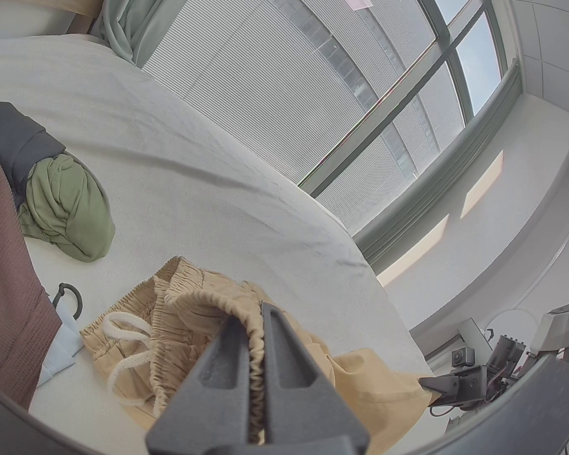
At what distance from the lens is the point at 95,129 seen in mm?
267

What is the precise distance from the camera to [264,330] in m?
0.069

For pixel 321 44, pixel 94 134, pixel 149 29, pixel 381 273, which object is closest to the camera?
pixel 94 134

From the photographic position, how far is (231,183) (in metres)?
0.587

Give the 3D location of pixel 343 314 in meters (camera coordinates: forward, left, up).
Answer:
(0.570, -0.164, -0.238)

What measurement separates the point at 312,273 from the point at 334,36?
1285 millimetres

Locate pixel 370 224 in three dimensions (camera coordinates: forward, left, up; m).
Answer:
(1.870, -0.766, 0.013)

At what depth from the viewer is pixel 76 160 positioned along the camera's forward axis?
0.186 m

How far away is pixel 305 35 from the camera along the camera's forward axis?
897 mm

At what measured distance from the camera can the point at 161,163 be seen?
1.234 feet

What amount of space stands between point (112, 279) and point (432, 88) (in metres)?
2.006

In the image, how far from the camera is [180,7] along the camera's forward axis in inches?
21.56

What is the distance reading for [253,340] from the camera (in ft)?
0.209

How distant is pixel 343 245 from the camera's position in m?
1.137

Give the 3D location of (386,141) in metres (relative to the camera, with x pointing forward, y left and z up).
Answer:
(1.409, -0.757, 0.596)

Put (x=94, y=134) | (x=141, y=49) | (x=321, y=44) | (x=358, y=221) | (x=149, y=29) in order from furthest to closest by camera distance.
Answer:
(x=358, y=221) > (x=321, y=44) > (x=141, y=49) > (x=149, y=29) > (x=94, y=134)

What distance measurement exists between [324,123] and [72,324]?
1.487 m

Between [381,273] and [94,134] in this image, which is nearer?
[94,134]

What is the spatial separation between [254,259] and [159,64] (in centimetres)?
108.6

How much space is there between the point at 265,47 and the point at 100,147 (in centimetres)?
105.6

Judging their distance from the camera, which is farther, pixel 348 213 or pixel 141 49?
pixel 348 213

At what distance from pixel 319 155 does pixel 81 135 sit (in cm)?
141.3
